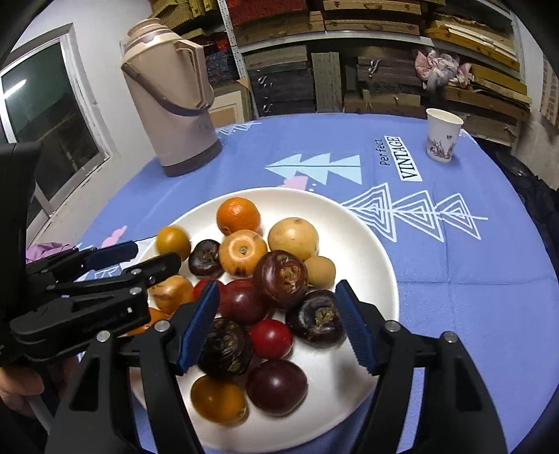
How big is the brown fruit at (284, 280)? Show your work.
Actual size ~ 4.1 cm
Opposite edges: (264, 255), (300, 301)
Size in the image = sqrt((300 - 264)**2 + (301 - 255)**2) = 58 px
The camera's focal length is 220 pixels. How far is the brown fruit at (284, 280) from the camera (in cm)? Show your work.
Depth = focal length * actual size / size in the image = 220 * 4.1 / 58 = 15.6 cm
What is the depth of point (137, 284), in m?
0.104
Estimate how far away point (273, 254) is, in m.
0.153
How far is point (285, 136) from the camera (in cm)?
43.9
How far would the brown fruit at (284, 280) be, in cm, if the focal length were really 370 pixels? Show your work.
Depth = focal length * actual size / size in the image = 370 * 4.1 / 58 = 26.2 cm
